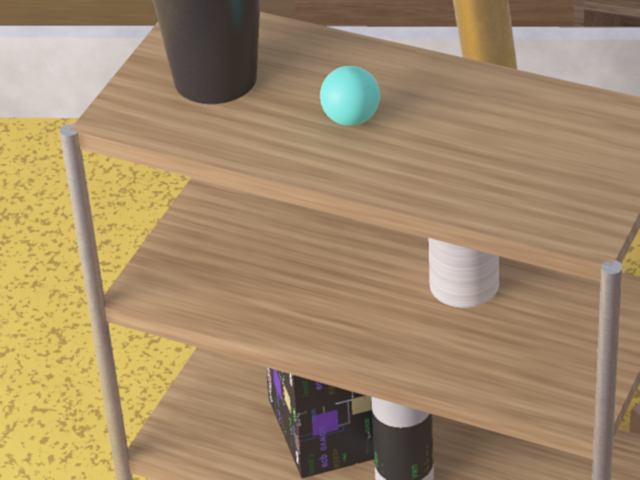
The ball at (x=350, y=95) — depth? 1.49 m.
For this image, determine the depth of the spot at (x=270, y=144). 1.51 m.
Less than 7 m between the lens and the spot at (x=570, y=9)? Yes.
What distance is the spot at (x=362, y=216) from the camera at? 1.46 m.
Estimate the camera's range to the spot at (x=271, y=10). 4.05 m.
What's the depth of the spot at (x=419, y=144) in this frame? 1.50 m.
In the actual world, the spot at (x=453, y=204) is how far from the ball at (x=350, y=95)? 0.10 m.
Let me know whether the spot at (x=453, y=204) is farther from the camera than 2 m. No.
